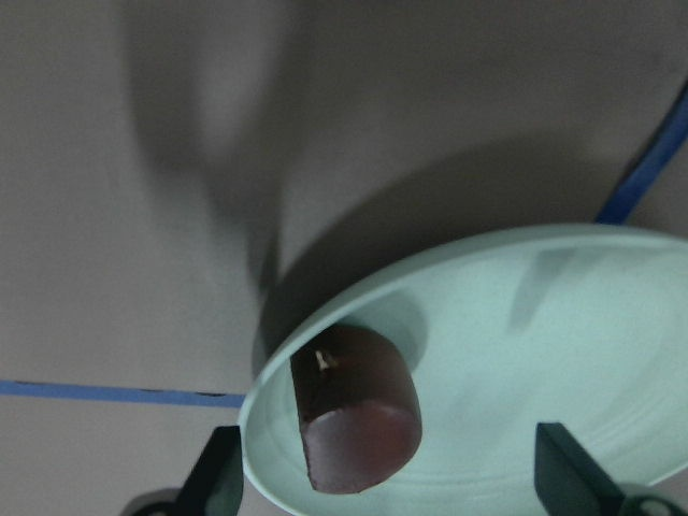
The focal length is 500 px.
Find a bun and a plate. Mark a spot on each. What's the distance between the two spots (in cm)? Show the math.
Bun: at (356, 414), depth ≈ 14.4 cm
Plate: at (538, 355), depth ≈ 19.3 cm
Gap across the image ≈ 7.2 cm
Depth gap = 19.3 - 14.4 = 4.9 cm
Straight-line distance = sqrt(gap across the image^2 + depth gap^2) = sqrt(7.2^2 + 4.9^2) = 8.7 cm
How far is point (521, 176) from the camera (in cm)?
14.1
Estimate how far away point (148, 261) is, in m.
0.152
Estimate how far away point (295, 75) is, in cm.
11.8
